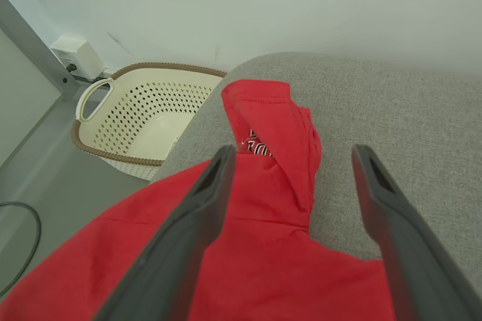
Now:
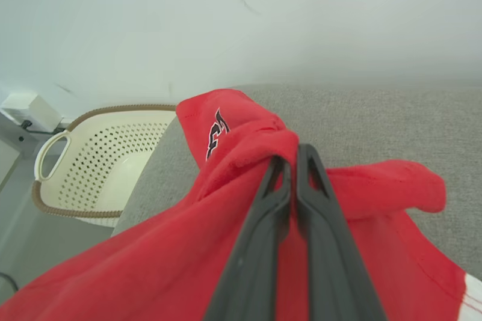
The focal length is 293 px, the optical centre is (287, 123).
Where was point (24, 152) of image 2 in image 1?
[65, 94]
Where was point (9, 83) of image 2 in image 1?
[62, 25]
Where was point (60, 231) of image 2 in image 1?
[88, 174]
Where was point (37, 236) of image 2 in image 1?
[66, 175]
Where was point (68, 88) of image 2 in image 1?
[118, 38]
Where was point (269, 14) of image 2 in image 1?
out of view
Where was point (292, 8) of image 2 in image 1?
out of view
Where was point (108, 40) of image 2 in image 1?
out of view
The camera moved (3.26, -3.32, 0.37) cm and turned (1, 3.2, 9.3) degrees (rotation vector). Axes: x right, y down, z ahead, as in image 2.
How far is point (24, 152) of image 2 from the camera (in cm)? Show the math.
Match in image 1: (65, 94)
Lens distortion: too large to triangulate
Depth ≈ 65.8 cm
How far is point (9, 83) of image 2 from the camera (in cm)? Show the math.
Match in image 1: (62, 25)
Lens distortion: too large to triangulate
Depth ≈ 57.9 cm
